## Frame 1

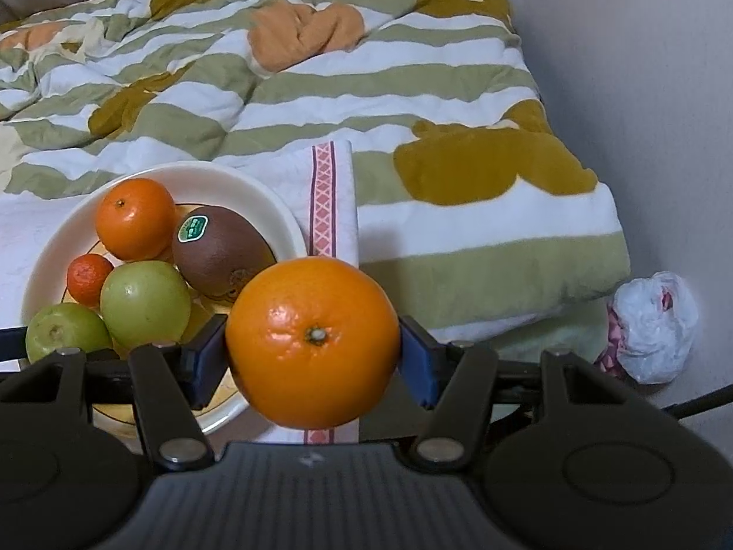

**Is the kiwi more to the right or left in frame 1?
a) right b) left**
b

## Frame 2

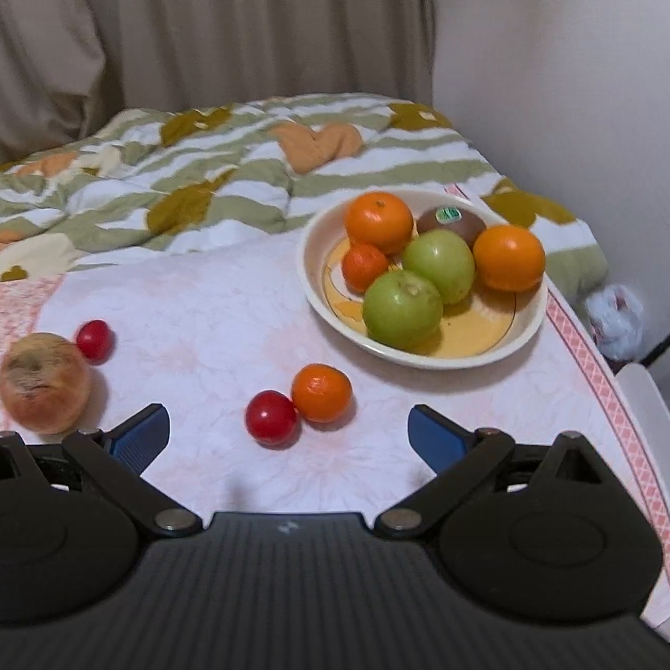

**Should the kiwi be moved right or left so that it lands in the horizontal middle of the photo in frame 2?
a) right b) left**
b

